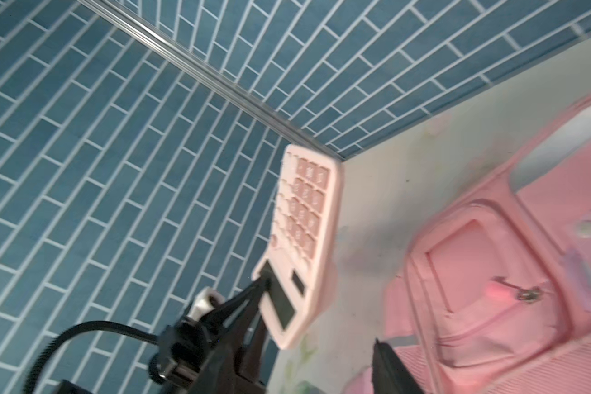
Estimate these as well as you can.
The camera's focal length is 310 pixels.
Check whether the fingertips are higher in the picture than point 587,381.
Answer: Yes.
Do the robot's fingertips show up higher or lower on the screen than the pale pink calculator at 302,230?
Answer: Lower.
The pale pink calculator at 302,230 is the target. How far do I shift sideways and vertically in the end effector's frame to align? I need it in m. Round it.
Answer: 0.01 metres right, 0.06 metres down.
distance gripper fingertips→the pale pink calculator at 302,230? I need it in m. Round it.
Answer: 0.16 metres.
